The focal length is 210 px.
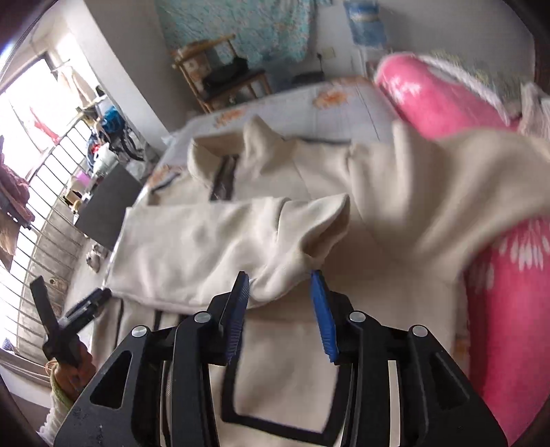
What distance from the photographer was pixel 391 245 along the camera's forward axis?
0.184m

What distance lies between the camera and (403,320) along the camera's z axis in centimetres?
14.6

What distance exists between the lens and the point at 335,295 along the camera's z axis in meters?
0.095

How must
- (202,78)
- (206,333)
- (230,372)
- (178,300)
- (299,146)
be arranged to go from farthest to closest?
(202,78) → (299,146) → (178,300) → (230,372) → (206,333)

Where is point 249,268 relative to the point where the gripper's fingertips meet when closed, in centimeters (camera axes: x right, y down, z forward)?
(-3.3, 0.6, 7.9)

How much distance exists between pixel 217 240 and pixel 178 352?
204mm

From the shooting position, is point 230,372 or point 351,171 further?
point 351,171

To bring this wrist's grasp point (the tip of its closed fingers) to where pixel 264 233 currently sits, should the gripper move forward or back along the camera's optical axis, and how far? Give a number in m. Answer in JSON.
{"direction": "forward", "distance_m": 0.089}

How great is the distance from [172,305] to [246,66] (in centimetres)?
135.7

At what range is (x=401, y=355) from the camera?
0.061 metres

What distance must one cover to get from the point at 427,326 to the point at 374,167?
0.188 metres

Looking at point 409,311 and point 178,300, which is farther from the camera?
point 178,300

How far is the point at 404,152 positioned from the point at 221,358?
0.221m

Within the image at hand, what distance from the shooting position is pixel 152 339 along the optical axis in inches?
2.52

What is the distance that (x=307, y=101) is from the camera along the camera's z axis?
0.418 metres

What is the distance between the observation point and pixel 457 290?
0.143 metres

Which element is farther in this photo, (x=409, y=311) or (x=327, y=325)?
(x=409, y=311)

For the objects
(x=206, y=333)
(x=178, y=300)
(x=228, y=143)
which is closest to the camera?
(x=206, y=333)

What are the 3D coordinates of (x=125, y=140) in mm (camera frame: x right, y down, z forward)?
(-1448, -796, 1449)

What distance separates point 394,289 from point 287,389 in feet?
0.438

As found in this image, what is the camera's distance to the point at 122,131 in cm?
137.9

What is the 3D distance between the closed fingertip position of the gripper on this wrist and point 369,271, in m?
0.100

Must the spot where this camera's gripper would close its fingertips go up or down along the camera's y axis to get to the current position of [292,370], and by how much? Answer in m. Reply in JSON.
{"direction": "down", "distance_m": 0.095}

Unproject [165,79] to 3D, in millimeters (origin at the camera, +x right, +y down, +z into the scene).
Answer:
(-922, -1169, 1201)

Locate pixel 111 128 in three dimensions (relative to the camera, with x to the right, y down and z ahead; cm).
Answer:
(-146.9, -84.6, 123.9)

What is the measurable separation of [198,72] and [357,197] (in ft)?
5.437

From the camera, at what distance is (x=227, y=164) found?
0.340 metres
